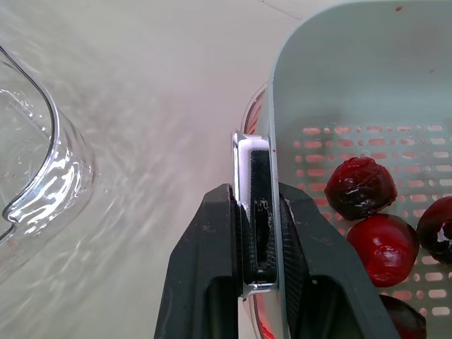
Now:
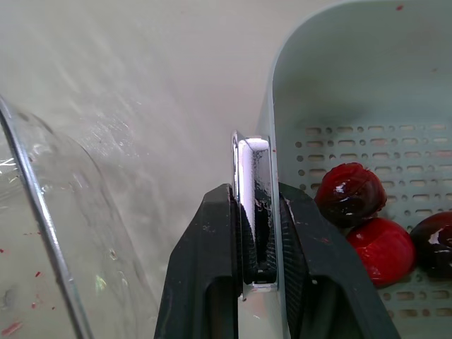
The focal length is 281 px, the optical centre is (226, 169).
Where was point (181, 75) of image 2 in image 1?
[63, 12]
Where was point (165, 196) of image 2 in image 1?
[72, 83]
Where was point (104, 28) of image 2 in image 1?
out of view
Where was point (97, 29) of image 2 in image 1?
out of view
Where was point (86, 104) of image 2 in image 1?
out of view
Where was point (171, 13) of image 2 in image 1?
out of view
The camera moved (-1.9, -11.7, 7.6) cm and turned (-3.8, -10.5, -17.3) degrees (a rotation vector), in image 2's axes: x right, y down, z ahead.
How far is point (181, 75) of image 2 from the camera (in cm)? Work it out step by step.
Match in image 1: (63, 12)
Lens distortion: small
Without the rotation = (63, 12) rotated by (3.8, 10.5, 17.3) degrees = (173, -35)
Shift in y = -35 − 75 = -110 px
Pixels from centre = -35 − 169 = -204 px
Depth = (focal length × move down − pixels from centre × move ahead) ÷ shift = (281 × (-11.7) − (-204) × 7.6) ÷ (-110) = (-3287.7 − (-1550.4)) ÷ (-110) = -1737.3 ÷ (-110) = 15.8 cm
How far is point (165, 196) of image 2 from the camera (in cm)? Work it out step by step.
Match in image 1: (72, 83)
Lens distortion: small
Without the rotation = (72, 83) rotated by (3.8, 10.5, 17.3) degrees = (162, 36)
Shift in y = 36 − 196 = -160 px
Pixels from centre = 36 − 169 = -133 px
Depth = (focal length × move down − pixels from centre × move ahead) ÷ shift = (281 × (-11.7) − (-133) × 7.6) ÷ (-160) = (-3287.7 − (-1010.8)) ÷ (-160) = -2276.9 ÷ (-160) = 14.2 cm
